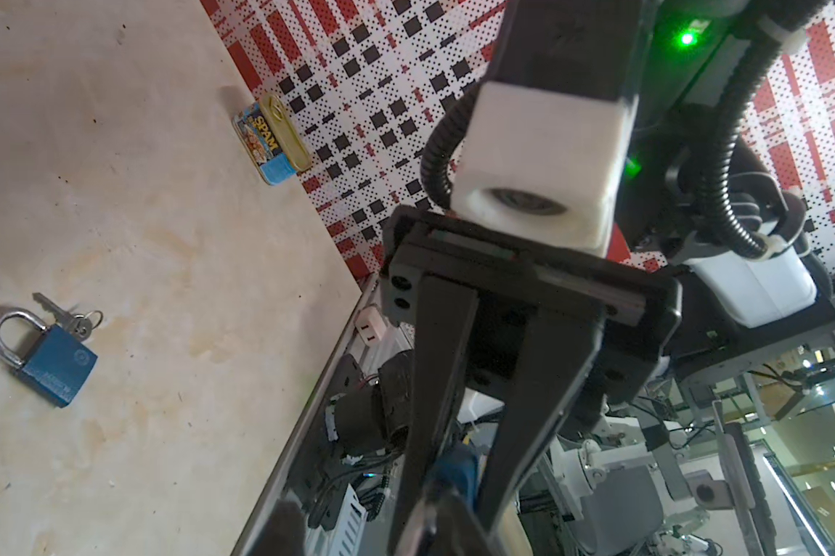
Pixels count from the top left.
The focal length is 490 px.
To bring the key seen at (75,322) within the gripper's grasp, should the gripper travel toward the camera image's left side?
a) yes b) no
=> a
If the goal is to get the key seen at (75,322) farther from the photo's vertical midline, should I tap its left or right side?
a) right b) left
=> a
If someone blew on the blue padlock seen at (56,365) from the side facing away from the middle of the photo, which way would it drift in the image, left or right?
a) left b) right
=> b
